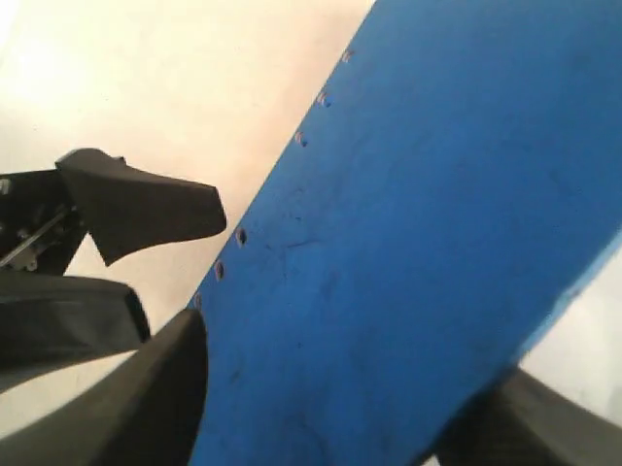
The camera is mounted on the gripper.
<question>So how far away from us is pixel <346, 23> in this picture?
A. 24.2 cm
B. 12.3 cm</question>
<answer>A</answer>
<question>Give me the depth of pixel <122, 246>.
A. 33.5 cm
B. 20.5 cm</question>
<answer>B</answer>
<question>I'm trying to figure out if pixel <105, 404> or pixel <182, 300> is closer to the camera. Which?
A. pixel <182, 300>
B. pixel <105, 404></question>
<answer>B</answer>
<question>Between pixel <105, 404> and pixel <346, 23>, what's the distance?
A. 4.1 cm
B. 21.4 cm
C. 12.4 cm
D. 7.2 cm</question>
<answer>B</answer>
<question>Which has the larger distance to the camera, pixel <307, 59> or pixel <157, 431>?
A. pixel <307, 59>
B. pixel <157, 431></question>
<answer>A</answer>
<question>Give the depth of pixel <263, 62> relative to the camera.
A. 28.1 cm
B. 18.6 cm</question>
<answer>A</answer>
